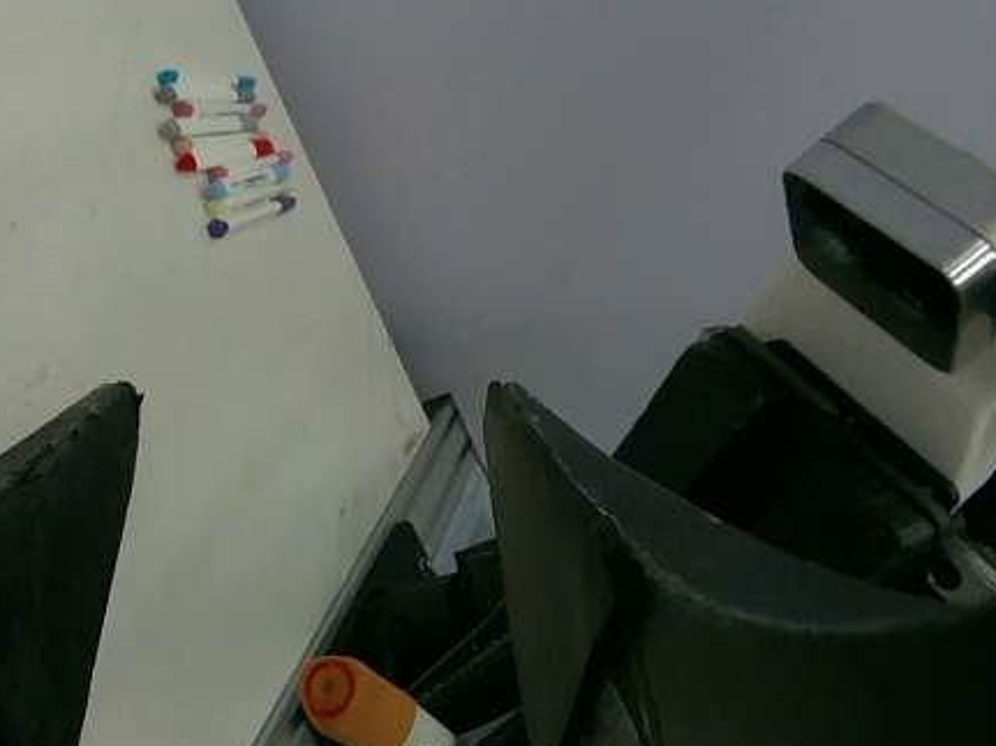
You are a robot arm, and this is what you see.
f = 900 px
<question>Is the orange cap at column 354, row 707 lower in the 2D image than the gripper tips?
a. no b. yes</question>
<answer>b.</answer>
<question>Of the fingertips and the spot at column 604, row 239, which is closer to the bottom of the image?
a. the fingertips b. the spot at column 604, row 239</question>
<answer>a.</answer>
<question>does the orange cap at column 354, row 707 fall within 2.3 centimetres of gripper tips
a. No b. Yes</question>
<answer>a.</answer>
